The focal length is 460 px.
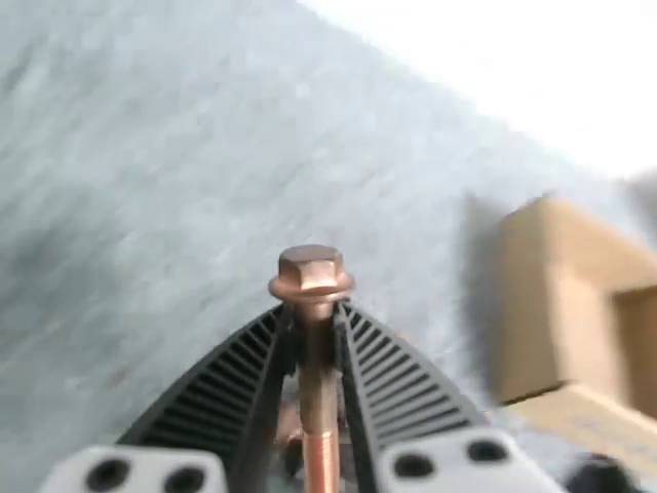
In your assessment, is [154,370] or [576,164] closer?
[154,370]

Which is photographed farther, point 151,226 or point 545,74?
point 545,74

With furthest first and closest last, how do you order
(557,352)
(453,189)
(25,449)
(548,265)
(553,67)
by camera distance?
(553,67) > (453,189) > (548,265) > (557,352) > (25,449)

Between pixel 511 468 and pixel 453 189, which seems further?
pixel 453 189

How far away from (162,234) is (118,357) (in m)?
0.063

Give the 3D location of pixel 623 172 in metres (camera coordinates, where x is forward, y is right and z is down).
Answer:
(0.523, 0.332, -0.084)

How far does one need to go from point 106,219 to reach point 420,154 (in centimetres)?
24.2

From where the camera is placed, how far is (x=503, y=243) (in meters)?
0.349

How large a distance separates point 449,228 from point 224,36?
0.208m

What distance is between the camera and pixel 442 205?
1.156 ft

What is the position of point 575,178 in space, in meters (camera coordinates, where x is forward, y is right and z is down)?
(0.496, 0.263, -0.073)

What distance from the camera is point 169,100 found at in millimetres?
269

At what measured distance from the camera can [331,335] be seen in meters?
0.115

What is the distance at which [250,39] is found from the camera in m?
0.331

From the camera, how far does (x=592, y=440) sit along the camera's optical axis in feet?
0.915

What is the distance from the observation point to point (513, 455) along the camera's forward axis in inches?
2.74

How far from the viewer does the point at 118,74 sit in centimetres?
26.0

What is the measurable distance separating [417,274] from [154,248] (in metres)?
0.163

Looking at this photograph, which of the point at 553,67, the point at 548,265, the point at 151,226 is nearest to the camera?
the point at 151,226

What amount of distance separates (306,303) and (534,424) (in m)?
0.231

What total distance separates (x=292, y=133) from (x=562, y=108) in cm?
30.4

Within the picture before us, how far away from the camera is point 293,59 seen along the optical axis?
13.57 inches

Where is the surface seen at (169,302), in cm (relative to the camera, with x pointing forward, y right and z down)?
(21.2, -7.3, 2.5)
